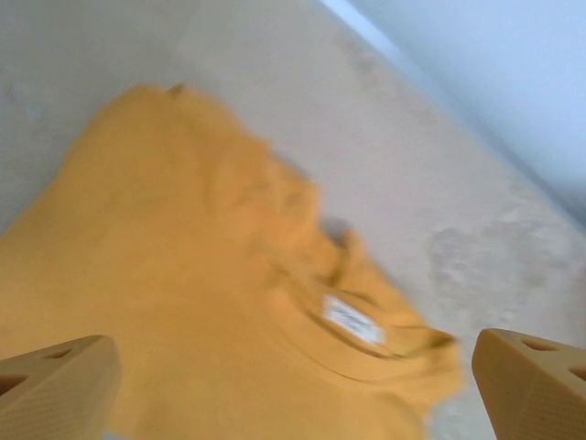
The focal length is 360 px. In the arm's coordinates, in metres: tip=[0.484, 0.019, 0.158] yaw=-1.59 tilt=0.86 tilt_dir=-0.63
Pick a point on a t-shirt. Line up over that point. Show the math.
T-shirt: pixel (183, 302)
Where the gripper would land: (184, 323)
Offset right in the image ~ -0.001 m
Offset up in the image ~ 0.009 m
Image right, in the arm's axes = (cos(yaw), sin(yaw)) = (cos(-1.59), sin(-1.59)) = (-0.019, -1.000)
Image up, in the arm's axes = (-sin(yaw), cos(yaw)) = (1.000, -0.019)
Move = offset right * image right + offset up * image up = -0.001 * (-0.019, -1.000) + 0.009 * (1.000, -0.019) = (0.009, 0.001) m
Goal = tip + move = (0.484, 0.019) + (0.009, 0.001) = (0.493, 0.020) m
Length of the move = sqrt(0.009**2 + 0.001**2) = 0.009 m
Lined up before the move (within 0.02 m)? 0.009 < 0.02, so yes
